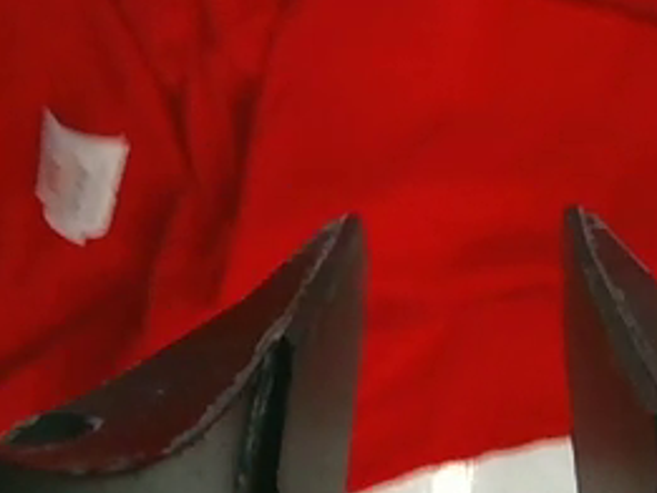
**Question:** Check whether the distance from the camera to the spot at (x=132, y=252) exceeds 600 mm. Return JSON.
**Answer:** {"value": false}

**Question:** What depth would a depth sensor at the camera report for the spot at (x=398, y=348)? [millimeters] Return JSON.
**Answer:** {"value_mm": 315}

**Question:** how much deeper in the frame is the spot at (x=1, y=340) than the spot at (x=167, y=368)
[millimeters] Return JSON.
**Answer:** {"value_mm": 182}

